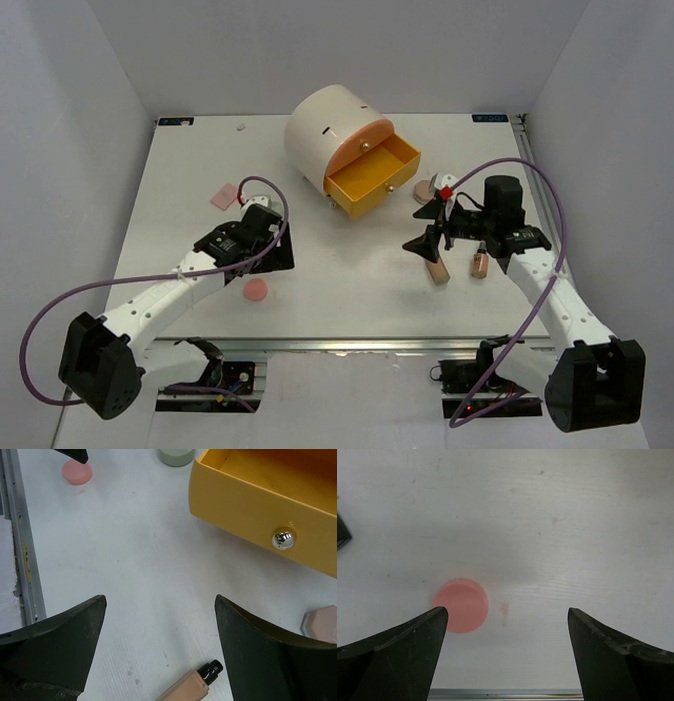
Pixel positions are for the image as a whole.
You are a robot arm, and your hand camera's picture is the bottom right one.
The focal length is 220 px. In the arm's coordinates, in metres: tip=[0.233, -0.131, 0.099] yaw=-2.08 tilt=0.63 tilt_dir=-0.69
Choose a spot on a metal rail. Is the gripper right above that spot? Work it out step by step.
Metal rail: pixel (507, 698)
Spot straight below the gripper: (499, 581)
Gap right in the picture ≈ 0.008 m
Gap up in the picture ≈ -0.157 m
Picture right, in the arm's axes = (cos(yaw), sin(yaw)) = (cos(-2.08), sin(-2.08)) = (-0.487, -0.873)
Picture up, in the arm's axes = (-sin(yaw), cos(yaw)) = (0.873, -0.487)
Move = gap right × picture right + gap up × picture up = 0.008 × (-0.487, -0.873) + (-0.157) × (0.873, -0.487) = (-0.141, 0.069) m
New position = tip + move = (0.233, -0.131) + (-0.141, 0.069) = (0.092, -0.062) m
Length of the move = √((-0.141)² + 0.069²) = 0.157 m
Lined up (within 0.02 m)? 0.157 ≥ 0.02, so no
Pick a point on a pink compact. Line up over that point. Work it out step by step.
Pink compact: pixel (460, 605)
Spot straight below the gripper: (499, 581)
Gap right in the picture ≈ -0.039 m
Gap up in the picture ≈ -0.020 m
Picture right, in the arm's axes = (cos(yaw), sin(yaw)) = (cos(-2.08), sin(-2.08)) = (-0.487, -0.873)
Picture up, in the arm's axes = (-sin(yaw), cos(yaw)) = (0.873, -0.487)
Move = gap right × picture right + gap up × picture up = -0.039 × (-0.487, -0.873) + (-0.020) × (0.873, -0.487) = (0.002, 0.044) m
New position = tip + move = (0.233, -0.131) + (0.002, 0.044) = (0.235, -0.087) m
Length of the move = √(0.002² + 0.044²) = 0.044 m
Lined up already (within 0.02 m)? 0.044 ≥ 0.02, so no
